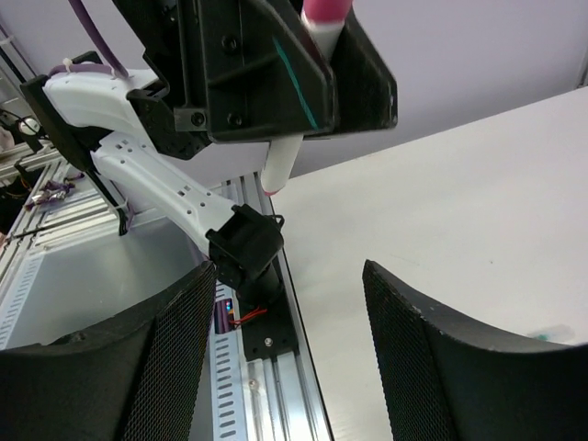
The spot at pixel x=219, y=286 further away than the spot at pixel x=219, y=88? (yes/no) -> Yes
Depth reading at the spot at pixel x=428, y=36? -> About 0.649 m
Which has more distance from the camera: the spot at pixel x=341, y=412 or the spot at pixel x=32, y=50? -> The spot at pixel x=32, y=50
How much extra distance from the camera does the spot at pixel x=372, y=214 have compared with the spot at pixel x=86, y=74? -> About 0.239 m
